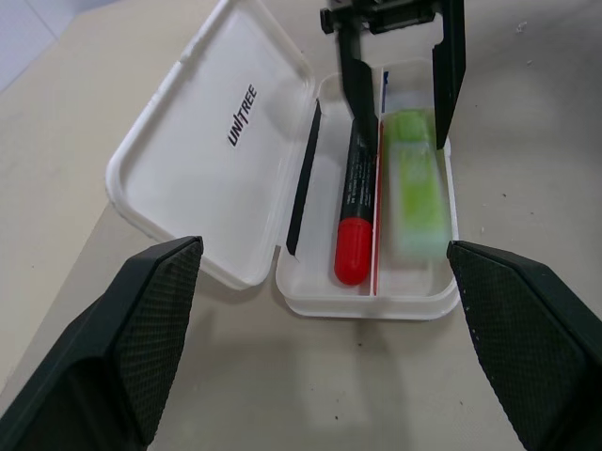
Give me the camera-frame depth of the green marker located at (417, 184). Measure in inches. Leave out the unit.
7.3
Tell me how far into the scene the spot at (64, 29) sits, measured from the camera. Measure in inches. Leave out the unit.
26.8
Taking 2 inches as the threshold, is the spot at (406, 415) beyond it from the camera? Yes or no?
Yes.
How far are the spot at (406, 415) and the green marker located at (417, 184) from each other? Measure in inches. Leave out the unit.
4.1
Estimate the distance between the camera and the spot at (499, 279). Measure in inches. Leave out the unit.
3.1
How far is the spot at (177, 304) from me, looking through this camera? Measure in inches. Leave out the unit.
3.3
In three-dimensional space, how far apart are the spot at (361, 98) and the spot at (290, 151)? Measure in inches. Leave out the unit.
2.3
